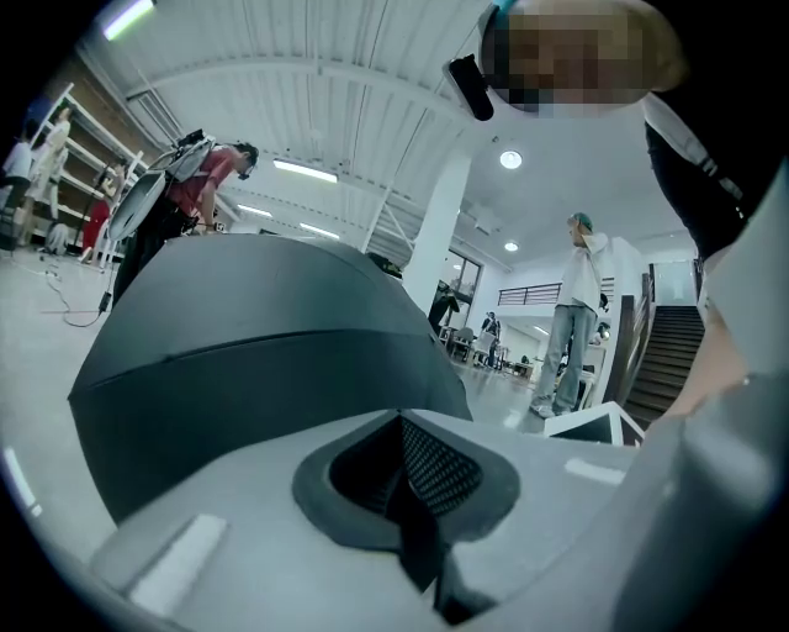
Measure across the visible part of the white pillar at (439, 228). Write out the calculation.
Actual size ≈ 30.2 cm
Edges: (422, 223), (453, 233)
Size in pixels = √((453 − 422)² + (233 − 223)²) = 33 px
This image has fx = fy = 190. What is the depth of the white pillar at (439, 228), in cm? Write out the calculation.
Depth = focal length × actual size ÷ size in pixels = 190 × 30.2 ÷ 33 = 173.9 cm
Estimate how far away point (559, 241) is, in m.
4.914
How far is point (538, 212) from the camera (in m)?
4.297
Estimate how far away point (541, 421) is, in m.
0.889
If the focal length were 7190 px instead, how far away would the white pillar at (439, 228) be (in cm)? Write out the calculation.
Depth = focal length × actual size ÷ size in pixels = 7190 × 30.2 ÷ 33 = 6579.9 cm
